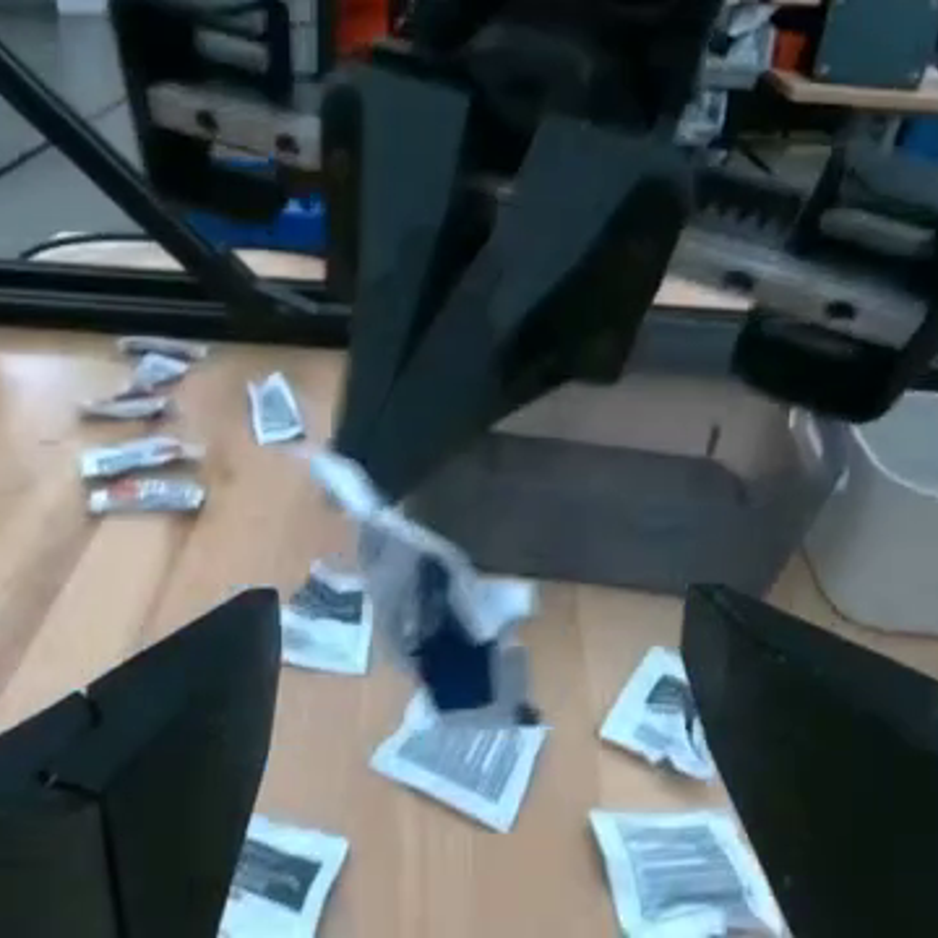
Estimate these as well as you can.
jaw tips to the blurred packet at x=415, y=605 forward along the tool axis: 1.2 centimetres
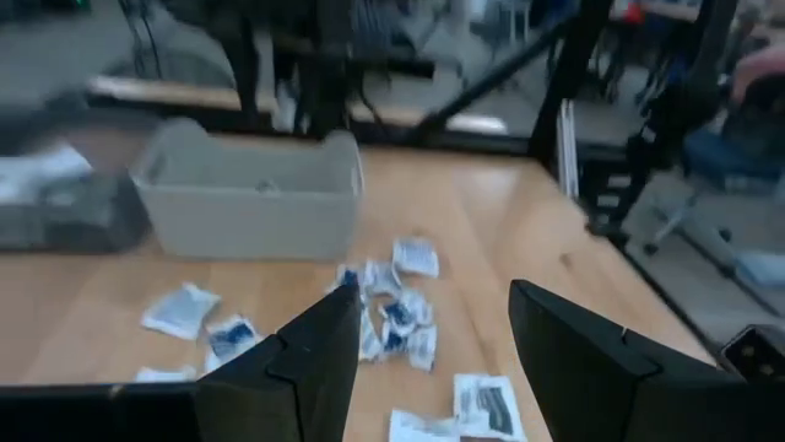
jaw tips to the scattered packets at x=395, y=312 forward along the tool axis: 20.7 centimetres
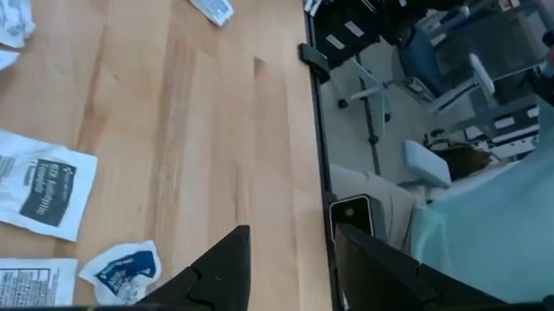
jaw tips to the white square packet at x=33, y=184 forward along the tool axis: 5.7 centimetres
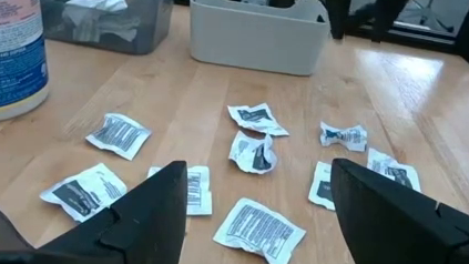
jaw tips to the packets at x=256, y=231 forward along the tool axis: 11.9 centimetres
